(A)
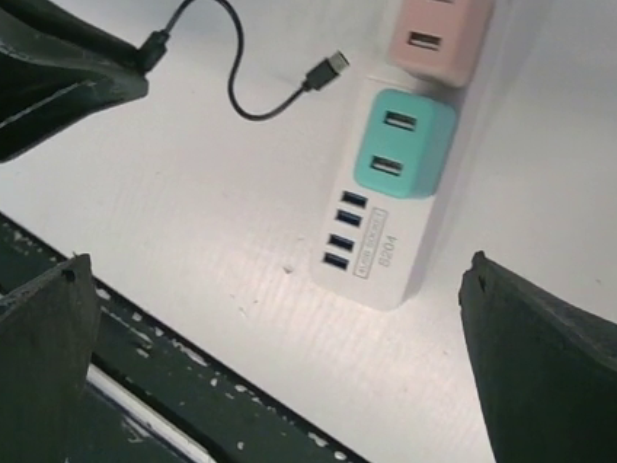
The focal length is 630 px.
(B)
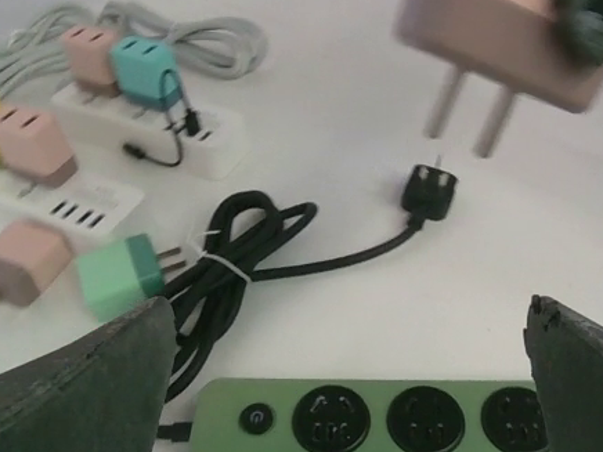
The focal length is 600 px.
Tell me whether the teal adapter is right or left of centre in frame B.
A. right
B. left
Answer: B.
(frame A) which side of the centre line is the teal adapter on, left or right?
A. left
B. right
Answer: B.
